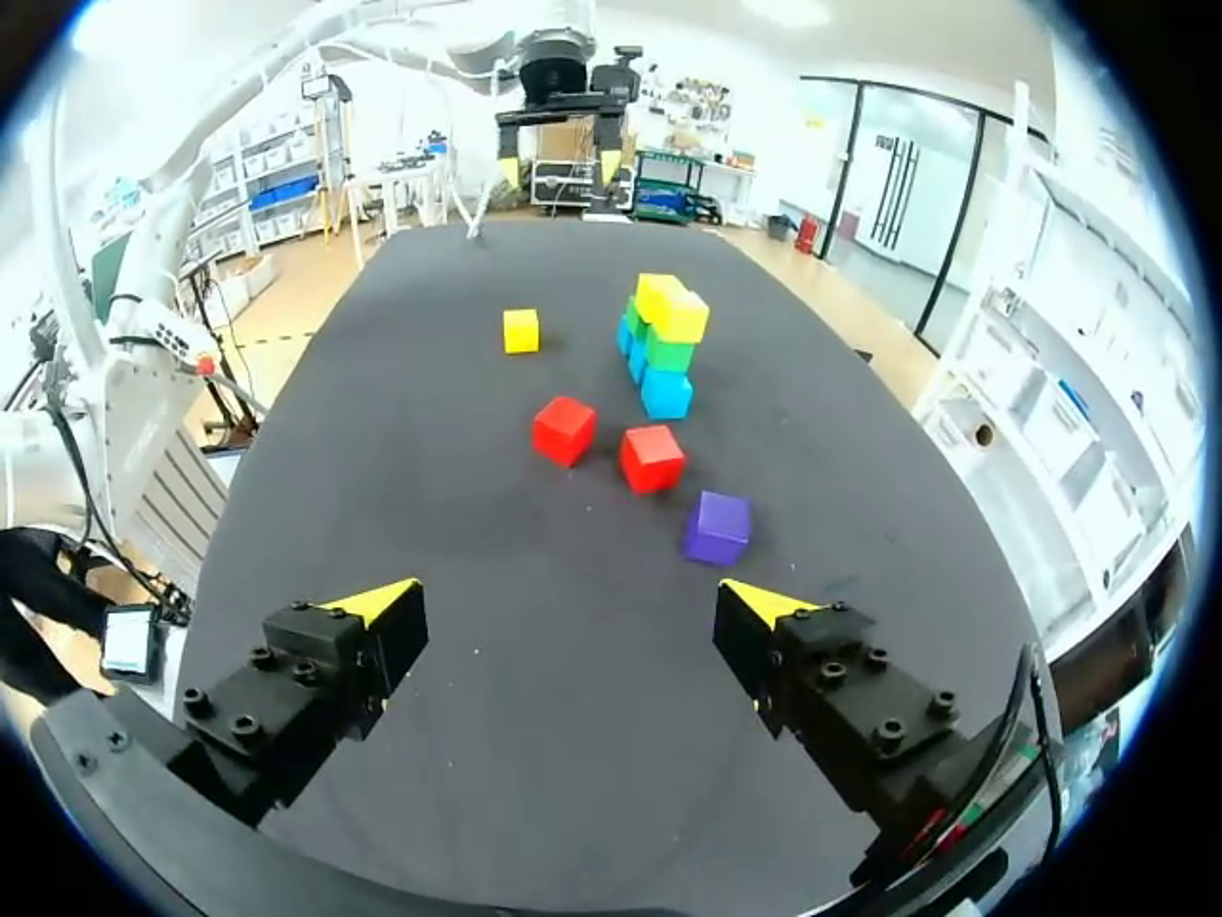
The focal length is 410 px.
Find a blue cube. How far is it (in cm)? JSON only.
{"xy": [669, 392], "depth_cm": 29.9}
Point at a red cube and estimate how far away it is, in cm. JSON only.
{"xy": [562, 434], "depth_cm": 25.2}
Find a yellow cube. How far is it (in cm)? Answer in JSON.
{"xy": [684, 323], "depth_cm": 27.1}
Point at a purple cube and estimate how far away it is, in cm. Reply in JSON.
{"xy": [718, 526], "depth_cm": 20.7}
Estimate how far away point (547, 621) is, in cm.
19.0
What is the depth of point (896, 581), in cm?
20.8
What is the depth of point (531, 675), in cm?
16.9
